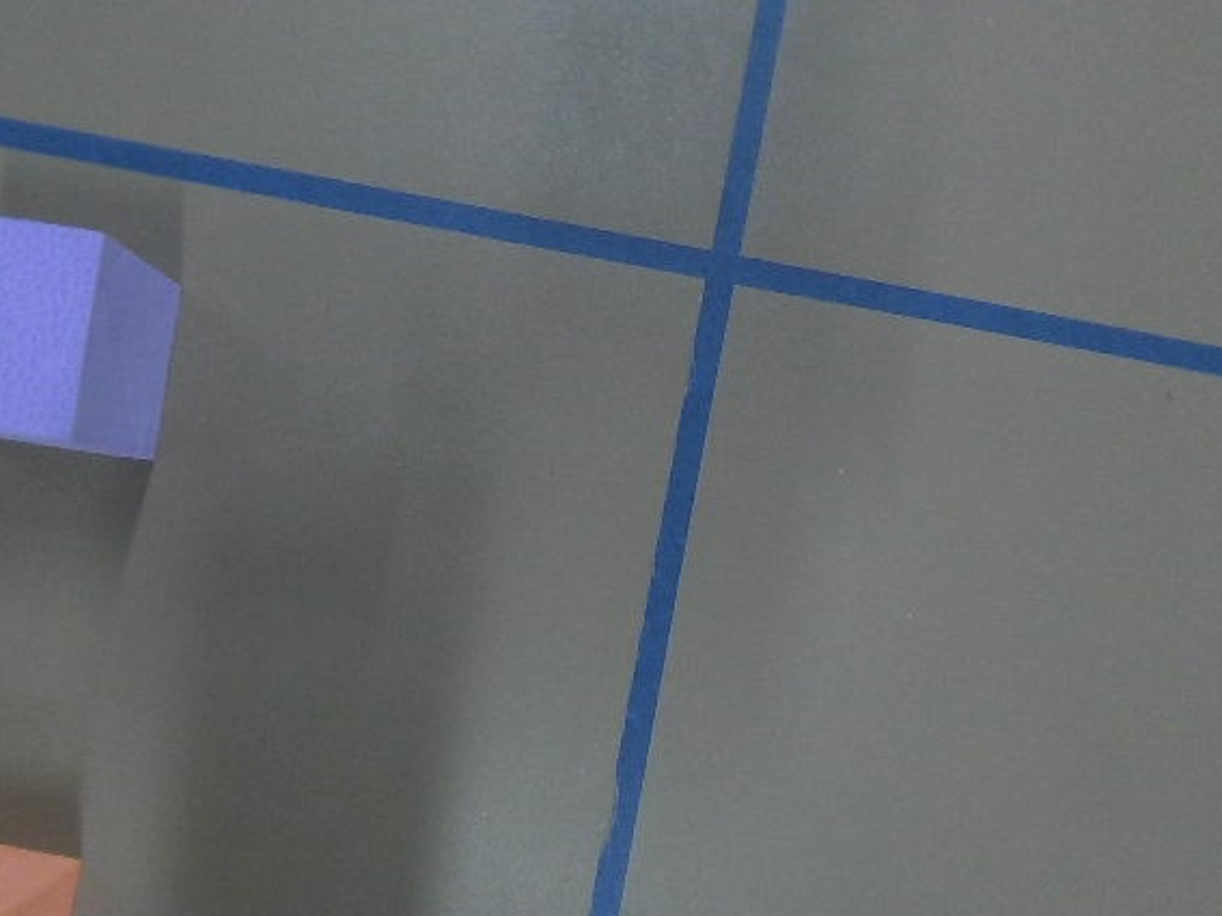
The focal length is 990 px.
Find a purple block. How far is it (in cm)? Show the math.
Location: (29, 328)
Opposite edges: (8, 439), (40, 224)
Span in the image = sqrt((40 - 8)^2 + (439 - 224)^2) = 217 px
Real span: about 6.2 cm
Distance from the camera = focal length * real span / span in the image = 990 * 6.2 / 217 = 28.3 cm
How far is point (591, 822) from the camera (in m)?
0.341
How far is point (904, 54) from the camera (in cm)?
35.0
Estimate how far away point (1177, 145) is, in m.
0.352
